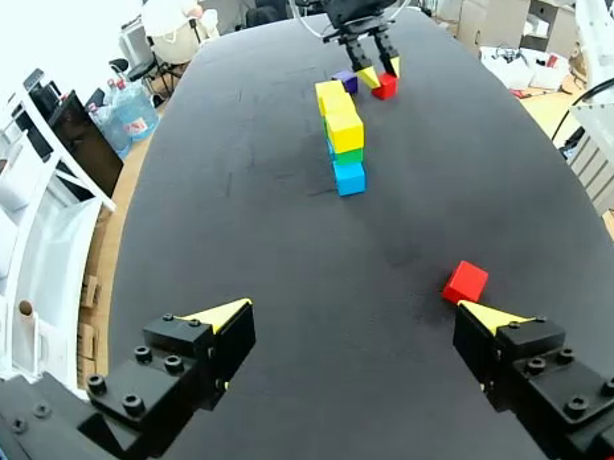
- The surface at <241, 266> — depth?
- 29.7 centimetres.
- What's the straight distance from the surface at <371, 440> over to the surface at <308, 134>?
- 37.8 centimetres.
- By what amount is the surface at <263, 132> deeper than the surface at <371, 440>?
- 21.1 centimetres.
